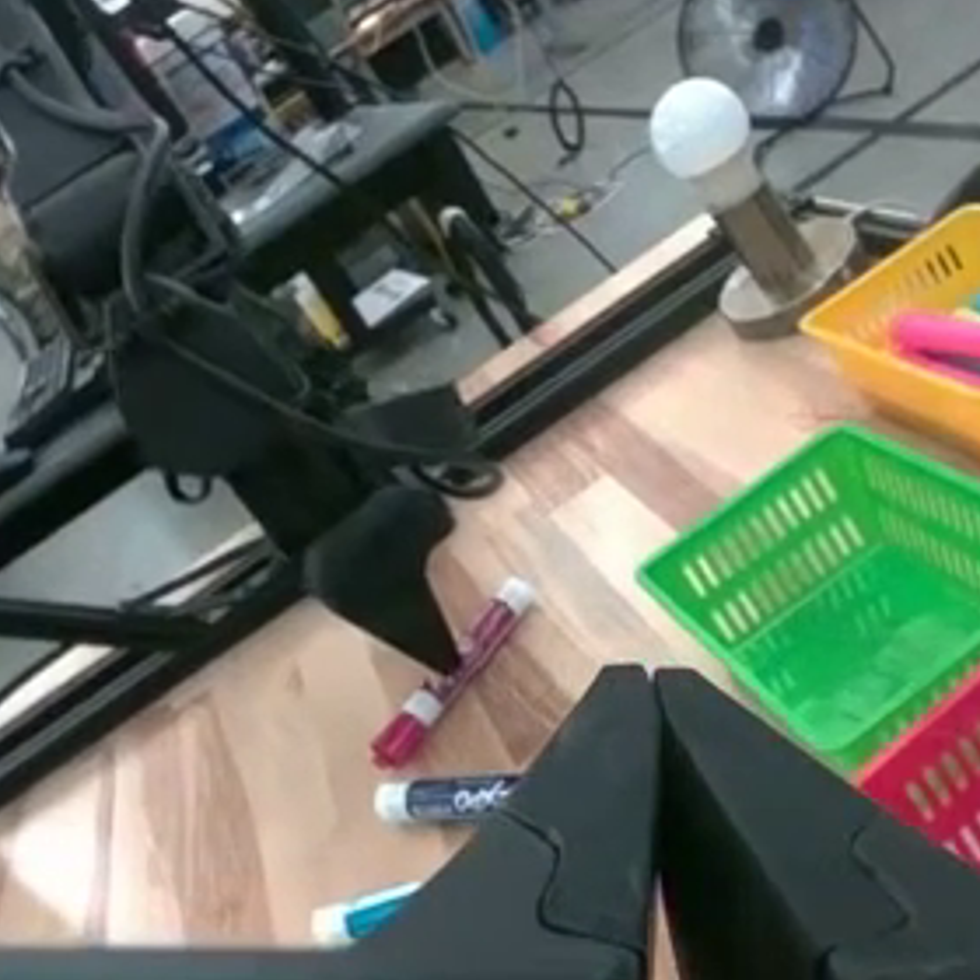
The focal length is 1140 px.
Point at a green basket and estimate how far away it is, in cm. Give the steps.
Pixel: (873, 568)
Edge pixels: (740, 677), (965, 477)
Apparent size = √((965 - 740)² + (677 - 477)²) = 301 px
Physical size ≈ 12.1 cm
Depth = focal length · physical size / apparent size = 1140 · 12.1 / 301 = 45.8 cm
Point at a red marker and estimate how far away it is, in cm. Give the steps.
Pixel: (421, 712)
Edge pixels: (381, 764), (523, 587)
Apparent size = √((523 - 381)² + (764 - 587)²) = 227 px
Physical size ≈ 11.7 cm
Depth = focal length · physical size / apparent size = 1140 · 11.7 / 227 = 58.8 cm
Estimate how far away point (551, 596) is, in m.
0.592
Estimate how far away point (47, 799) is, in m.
0.702
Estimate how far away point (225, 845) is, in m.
0.563
